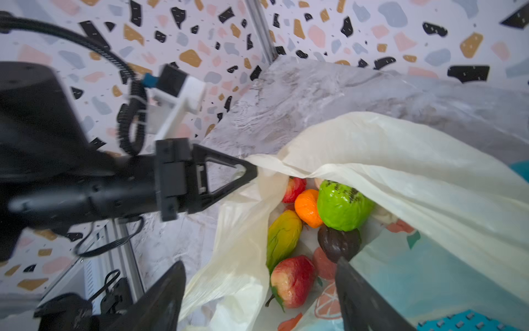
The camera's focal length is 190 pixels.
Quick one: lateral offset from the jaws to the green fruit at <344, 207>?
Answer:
right 10.3 cm
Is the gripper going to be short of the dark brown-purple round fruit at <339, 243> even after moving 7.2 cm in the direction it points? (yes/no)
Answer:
yes
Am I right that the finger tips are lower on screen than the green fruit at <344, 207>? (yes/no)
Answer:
yes
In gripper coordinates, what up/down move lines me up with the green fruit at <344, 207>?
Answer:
down 5.7 cm
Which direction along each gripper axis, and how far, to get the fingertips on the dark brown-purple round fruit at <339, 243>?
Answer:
right 11.0 cm; down 11.8 cm; forward 11.8 cm
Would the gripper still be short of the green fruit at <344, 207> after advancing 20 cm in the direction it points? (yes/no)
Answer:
no
